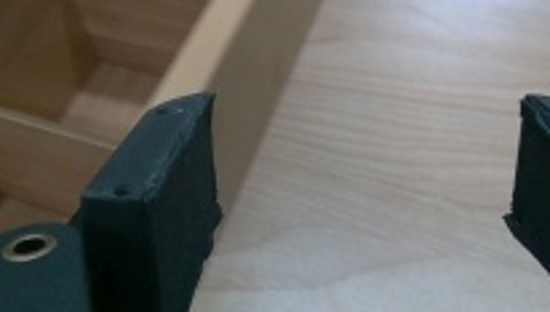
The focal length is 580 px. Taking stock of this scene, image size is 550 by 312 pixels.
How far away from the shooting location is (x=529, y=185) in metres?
0.092

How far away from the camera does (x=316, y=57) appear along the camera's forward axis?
263 millimetres

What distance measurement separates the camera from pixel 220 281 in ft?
0.692

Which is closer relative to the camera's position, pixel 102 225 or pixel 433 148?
pixel 102 225

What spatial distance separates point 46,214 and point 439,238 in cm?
14.5

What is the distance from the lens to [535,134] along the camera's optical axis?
9.0 centimetres

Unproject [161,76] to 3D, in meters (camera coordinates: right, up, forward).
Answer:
(-0.048, 0.035, 0.250)

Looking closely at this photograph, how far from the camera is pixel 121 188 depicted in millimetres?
74

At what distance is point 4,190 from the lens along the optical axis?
8.47 inches

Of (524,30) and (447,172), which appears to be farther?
(524,30)

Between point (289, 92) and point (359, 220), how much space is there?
0.220 feet

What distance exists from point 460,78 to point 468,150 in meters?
0.038

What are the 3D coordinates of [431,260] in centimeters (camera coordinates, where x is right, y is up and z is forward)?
(5.7, -3.7, 21.0)

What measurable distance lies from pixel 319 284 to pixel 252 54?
8.4 cm

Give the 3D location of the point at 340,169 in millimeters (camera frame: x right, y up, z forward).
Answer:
(27, -5, 232)

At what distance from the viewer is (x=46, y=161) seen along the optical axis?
18.2cm

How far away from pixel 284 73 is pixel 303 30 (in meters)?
0.025

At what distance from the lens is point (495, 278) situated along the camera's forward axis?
205 mm

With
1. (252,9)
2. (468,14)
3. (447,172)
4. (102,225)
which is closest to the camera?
(102,225)

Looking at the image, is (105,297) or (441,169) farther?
(441,169)

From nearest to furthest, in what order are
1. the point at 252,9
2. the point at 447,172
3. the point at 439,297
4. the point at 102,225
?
the point at 102,225 → the point at 252,9 → the point at 439,297 → the point at 447,172

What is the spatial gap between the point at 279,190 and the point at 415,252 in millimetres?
56

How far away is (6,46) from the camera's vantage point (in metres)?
0.199
